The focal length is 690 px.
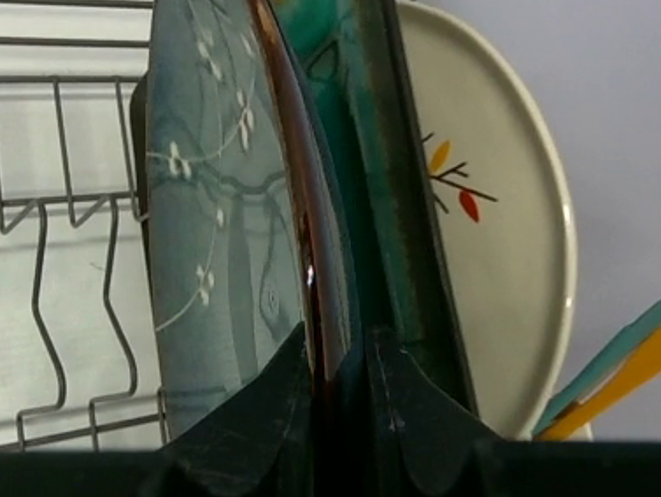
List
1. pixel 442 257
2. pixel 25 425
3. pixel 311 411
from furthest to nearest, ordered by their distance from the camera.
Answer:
pixel 25 425 > pixel 442 257 > pixel 311 411

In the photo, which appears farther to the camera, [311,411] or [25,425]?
[25,425]

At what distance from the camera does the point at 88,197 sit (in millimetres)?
348

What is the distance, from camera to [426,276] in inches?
7.09

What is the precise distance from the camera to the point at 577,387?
266 millimetres

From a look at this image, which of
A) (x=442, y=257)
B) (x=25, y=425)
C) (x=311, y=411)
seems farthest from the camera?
(x=25, y=425)

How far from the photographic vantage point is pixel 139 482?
3.7cm

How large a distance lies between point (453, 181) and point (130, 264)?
0.603 feet

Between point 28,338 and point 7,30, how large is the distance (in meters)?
0.159

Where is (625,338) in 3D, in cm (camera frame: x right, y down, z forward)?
(10.7, 3.3, 24.9)

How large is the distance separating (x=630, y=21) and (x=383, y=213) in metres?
0.230

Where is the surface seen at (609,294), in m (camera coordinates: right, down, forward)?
(0.149, 0.024, 0.367)

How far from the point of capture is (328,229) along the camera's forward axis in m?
0.117

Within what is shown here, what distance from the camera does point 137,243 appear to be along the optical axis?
1.174 feet

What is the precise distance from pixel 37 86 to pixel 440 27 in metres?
0.220

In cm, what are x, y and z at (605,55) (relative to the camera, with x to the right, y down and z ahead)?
(14.5, -10.2, 35.9)

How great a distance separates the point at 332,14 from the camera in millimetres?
209

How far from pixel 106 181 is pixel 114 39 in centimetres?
8.1

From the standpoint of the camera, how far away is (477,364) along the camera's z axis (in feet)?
0.790

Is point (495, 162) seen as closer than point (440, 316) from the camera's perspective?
No

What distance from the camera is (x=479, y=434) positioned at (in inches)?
3.40

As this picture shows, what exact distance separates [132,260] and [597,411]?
0.231 metres

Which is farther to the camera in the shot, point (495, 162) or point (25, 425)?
point (25, 425)
